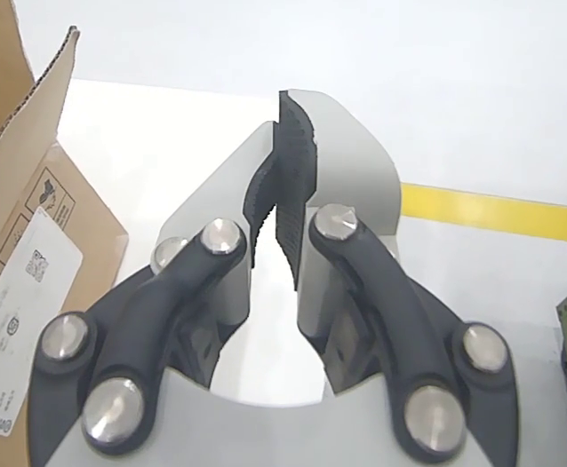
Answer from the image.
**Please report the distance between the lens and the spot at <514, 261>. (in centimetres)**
103.6 cm

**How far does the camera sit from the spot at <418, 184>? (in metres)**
1.166 m

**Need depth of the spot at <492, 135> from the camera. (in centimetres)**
122.3 cm

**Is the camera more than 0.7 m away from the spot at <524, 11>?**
yep

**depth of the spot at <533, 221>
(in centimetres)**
107.3 cm

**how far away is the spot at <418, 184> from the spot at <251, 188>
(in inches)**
44.5 in

